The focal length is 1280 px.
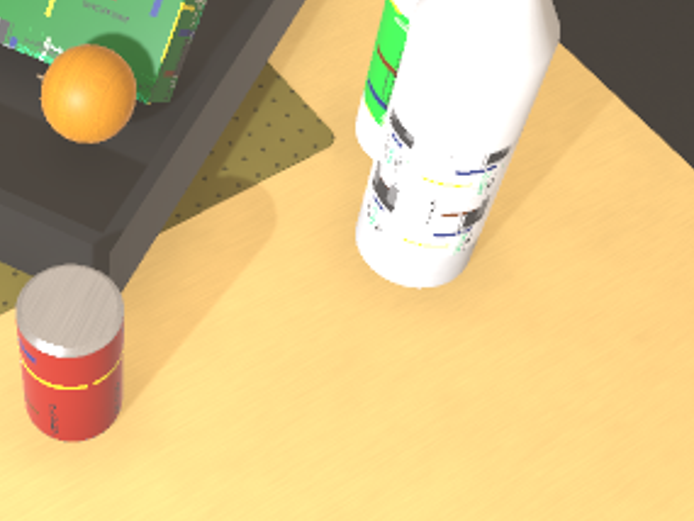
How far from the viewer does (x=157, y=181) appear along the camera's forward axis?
0.88m

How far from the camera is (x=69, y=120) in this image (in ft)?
2.95

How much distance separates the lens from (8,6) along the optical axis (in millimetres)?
964

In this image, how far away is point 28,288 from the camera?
761mm

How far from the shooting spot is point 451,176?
845 millimetres

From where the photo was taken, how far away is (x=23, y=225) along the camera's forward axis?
0.86 m
